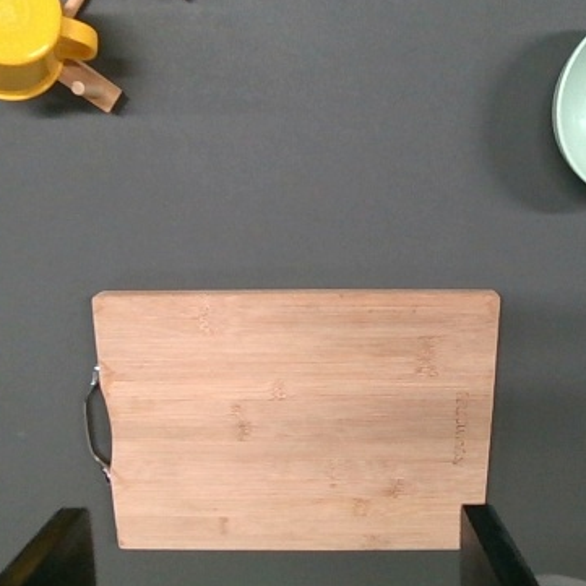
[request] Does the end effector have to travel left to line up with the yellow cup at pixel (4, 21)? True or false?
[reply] true
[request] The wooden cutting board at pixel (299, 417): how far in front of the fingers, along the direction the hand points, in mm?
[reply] 367 millimetres
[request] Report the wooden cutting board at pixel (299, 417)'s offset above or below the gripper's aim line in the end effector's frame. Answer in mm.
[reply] down 63 millimetres
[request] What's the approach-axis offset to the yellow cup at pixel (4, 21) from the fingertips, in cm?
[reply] 22.3 centimetres
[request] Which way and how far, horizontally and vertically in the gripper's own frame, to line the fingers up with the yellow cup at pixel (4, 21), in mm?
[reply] left 176 millimetres, then up 213 millimetres
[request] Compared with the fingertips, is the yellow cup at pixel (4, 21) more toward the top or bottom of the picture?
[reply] top
